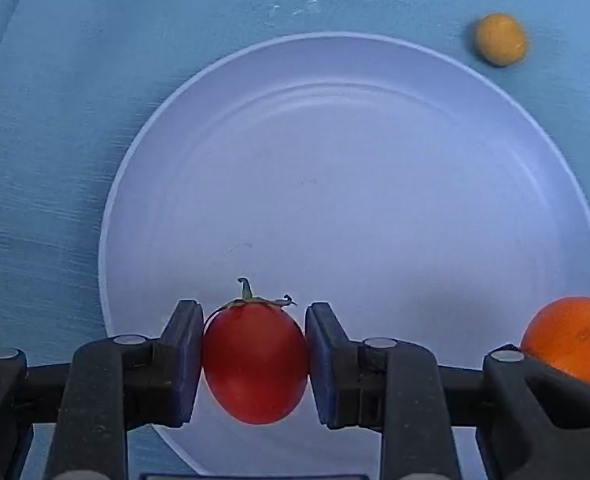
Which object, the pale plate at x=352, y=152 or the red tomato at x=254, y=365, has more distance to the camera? the pale plate
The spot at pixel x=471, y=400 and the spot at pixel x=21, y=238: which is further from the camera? the spot at pixel x=21, y=238
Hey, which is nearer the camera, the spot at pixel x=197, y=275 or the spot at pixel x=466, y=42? the spot at pixel x=197, y=275
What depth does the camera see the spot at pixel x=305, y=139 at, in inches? 9.3 in
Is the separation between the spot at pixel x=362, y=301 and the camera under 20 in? yes
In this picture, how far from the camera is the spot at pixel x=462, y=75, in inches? 9.5 in
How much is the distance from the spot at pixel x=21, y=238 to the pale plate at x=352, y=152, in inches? 5.4 in
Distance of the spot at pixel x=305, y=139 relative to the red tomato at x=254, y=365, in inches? 4.8 in
